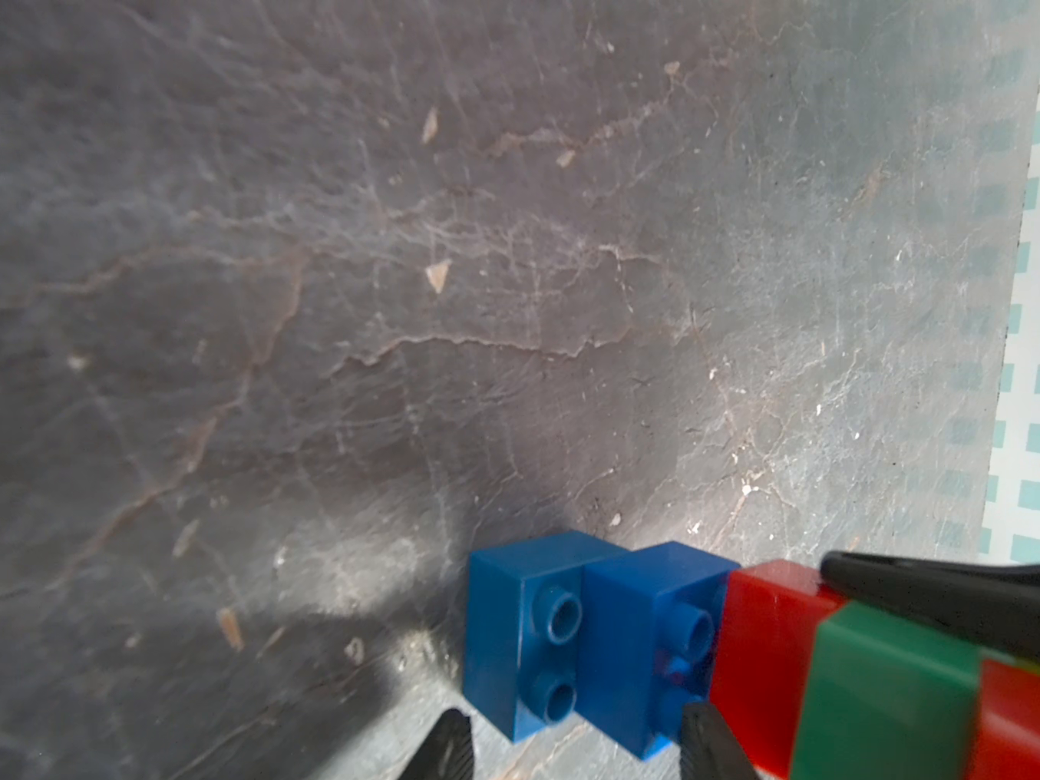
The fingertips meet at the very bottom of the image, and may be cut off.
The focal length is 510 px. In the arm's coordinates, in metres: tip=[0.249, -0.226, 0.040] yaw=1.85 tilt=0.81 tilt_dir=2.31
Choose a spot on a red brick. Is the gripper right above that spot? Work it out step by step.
Red brick: pixel (767, 662)
Going straight down, the gripper lands at: (533, 711)
Gap right in the picture ~ 0.028 m
Gap up in the picture ~ 0.013 m
Picture right, in the arm's axes = (cos(yaw), sin(yaw)) = (cos(1.85), sin(1.85)) = (-0.276, 0.961)
Picture up, in the arm's axes = (-sin(yaw), cos(yaw)) = (-0.961, -0.276)
Move = gap right * picture right + gap up * picture up = 0.028 * (-0.276, 0.961) + 0.013 * (-0.961, -0.276) = (-0.020, 0.023) m
Goal = tip + move = (0.249, -0.226) + (-0.020, 0.023) = (0.229, -0.203) m
Length of the move = sqrt((-0.020)**2 + 0.023**2) = 0.030 m
Lined up (within 0.02 m)? 0.030 >= 0.02, so no
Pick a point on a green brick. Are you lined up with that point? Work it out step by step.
Green brick: pixel (879, 717)
Going straight down, the gripper lands at: (533, 711)
Gap right in the picture ~ 0.020 m
Gap up in the picture ~ 0.016 m
Picture right, in the arm's axes = (cos(yaw), sin(yaw)) = (cos(1.85), sin(1.85)) = (-0.276, 0.961)
Picture up, in the arm's axes = (-sin(yaw), cos(yaw)) = (-0.961, -0.276)
Move = gap right * picture right + gap up * picture up = 0.020 * (-0.276, 0.961) + 0.016 * (-0.961, -0.276) = (-0.021, 0.015) m
Goal = tip + move = (0.249, -0.226) + (-0.021, 0.015) = (0.228, -0.211) m
Length of the move = sqrt((-0.021)**2 + 0.015**2) = 0.026 m
Lined up (within 0.02 m)? 0.026 >= 0.02, so no
